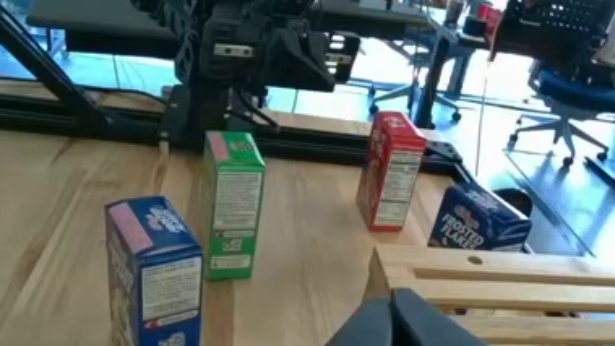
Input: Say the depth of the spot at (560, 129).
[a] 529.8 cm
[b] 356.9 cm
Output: b
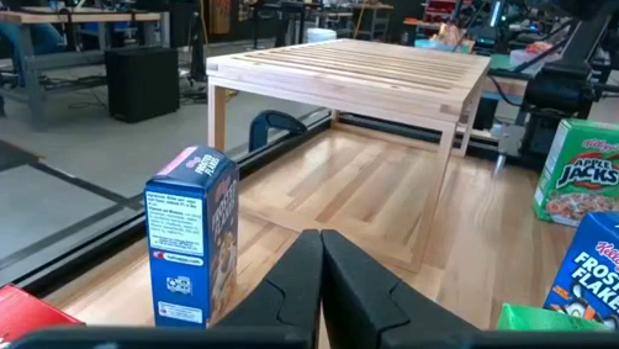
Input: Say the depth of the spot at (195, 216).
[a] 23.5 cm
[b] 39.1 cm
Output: a
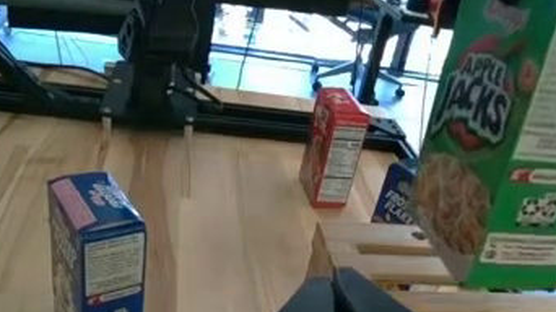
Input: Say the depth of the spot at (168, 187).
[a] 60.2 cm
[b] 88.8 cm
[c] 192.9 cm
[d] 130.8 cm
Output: a
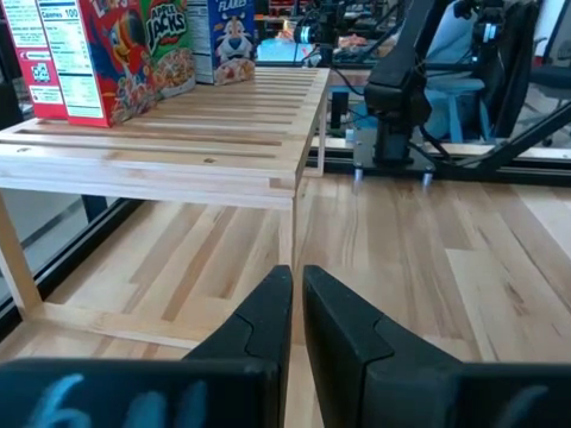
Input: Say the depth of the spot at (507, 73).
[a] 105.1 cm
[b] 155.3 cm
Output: b
